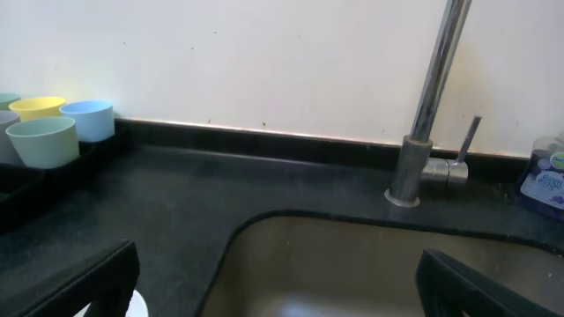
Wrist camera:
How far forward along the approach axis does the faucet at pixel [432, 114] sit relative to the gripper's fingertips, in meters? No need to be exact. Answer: 0.28
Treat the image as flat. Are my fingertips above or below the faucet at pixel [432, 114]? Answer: below
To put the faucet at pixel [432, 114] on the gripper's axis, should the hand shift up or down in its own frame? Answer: down
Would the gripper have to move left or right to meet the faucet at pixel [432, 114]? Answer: right
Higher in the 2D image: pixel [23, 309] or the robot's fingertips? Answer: the robot's fingertips
